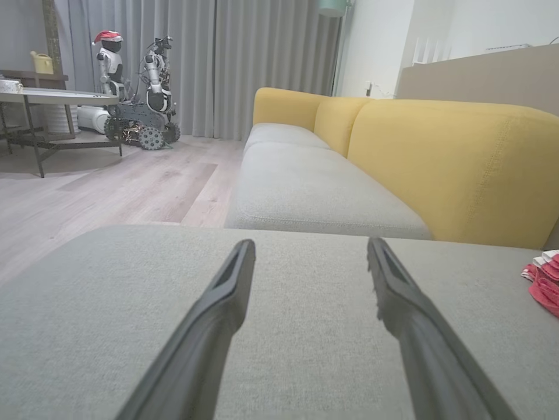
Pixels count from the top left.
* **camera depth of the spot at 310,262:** 43.3 cm.
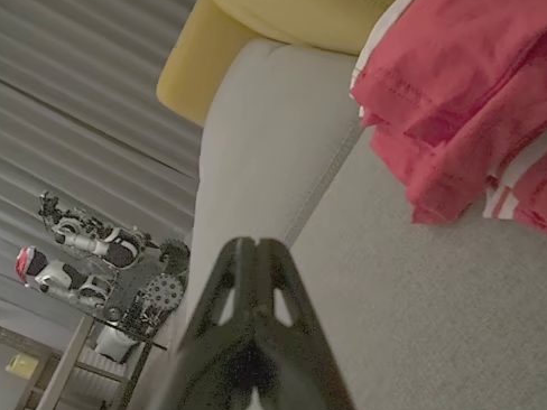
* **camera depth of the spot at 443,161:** 22.7 cm.
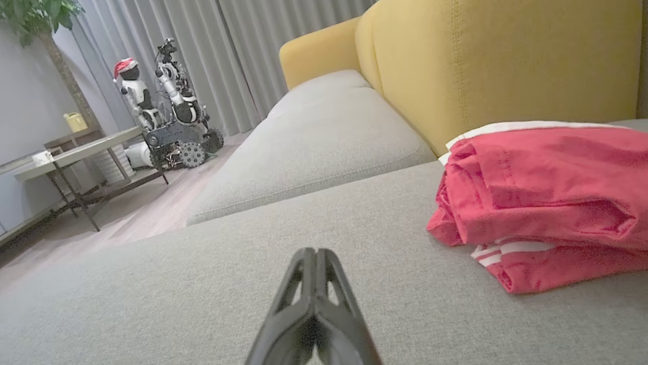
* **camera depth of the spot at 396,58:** 108.5 cm.
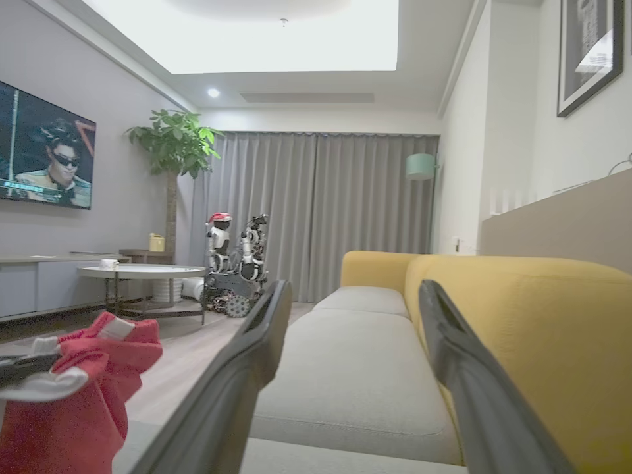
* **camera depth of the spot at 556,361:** 47.7 cm.
